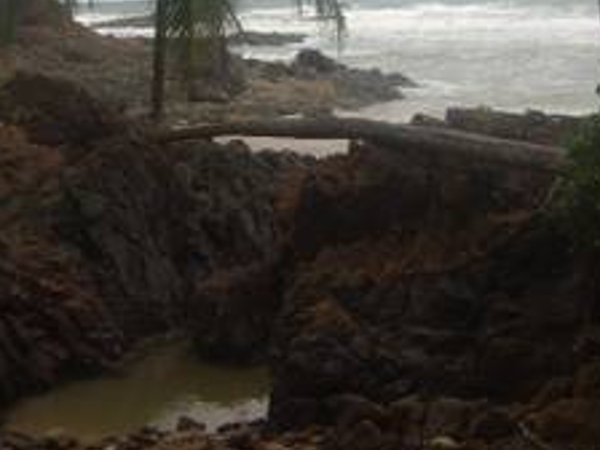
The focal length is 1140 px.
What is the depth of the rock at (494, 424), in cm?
506.2
